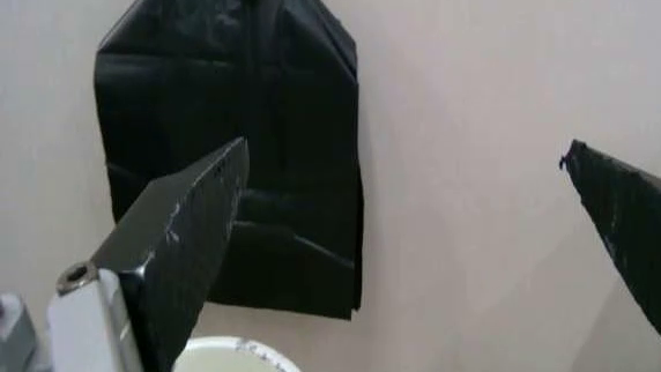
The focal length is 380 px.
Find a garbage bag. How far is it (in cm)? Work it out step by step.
Position in the image: (227, 51)
Edge pixels: (96, 98), (357, 87)
Span in the image = √((357 − 96)² + (98 − 87)²) = 261 px
Physical span ≈ 29.9 cm
Depth = focal length × physical span ÷ span in the image = 380 × 29.9 ÷ 261 = 43.5 cm
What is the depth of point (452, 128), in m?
0.504
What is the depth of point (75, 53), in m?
0.492
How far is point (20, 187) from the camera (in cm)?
54.0
